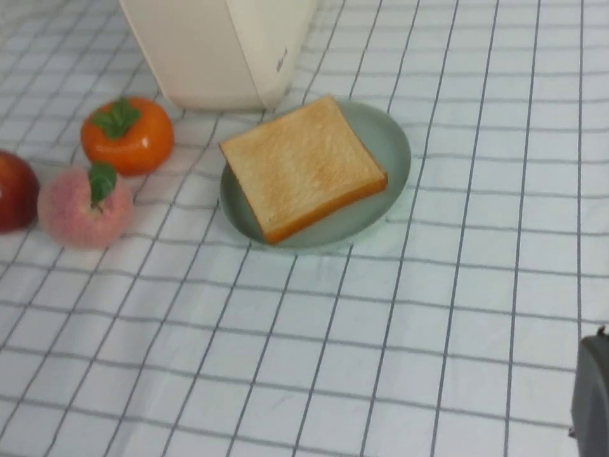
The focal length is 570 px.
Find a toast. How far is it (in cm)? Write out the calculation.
Location: (307, 170)
Edge pixels: (245, 195), (359, 139)
Size in the image = √((359 - 245)² + (195 - 139)²) = 127 px
Actual size ≈ 11.4 cm
Depth = focal length × actual size / size in the image = 570 × 11.4 / 127 = 51.2 cm
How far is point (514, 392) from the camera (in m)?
0.407
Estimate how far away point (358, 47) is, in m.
0.675
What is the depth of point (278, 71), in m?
0.591
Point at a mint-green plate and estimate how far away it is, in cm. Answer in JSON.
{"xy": [332, 233], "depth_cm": 51.2}
